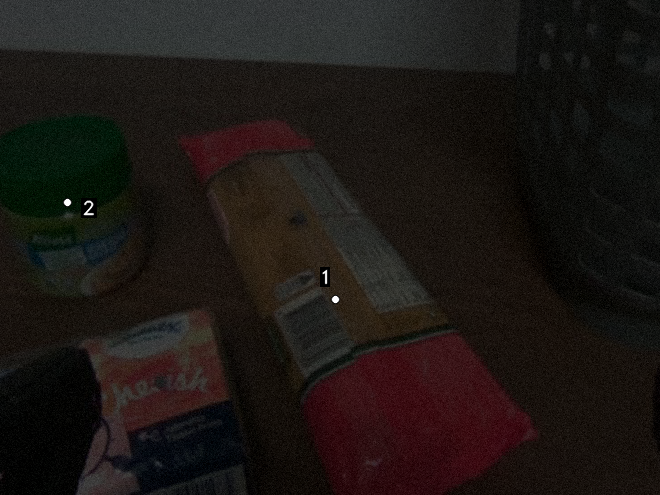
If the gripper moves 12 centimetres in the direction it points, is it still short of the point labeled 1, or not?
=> yes
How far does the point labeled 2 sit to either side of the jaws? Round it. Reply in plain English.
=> 15 centimetres to the left to line up with the point labeled 2.
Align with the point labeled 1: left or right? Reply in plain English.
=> Left, that's it.
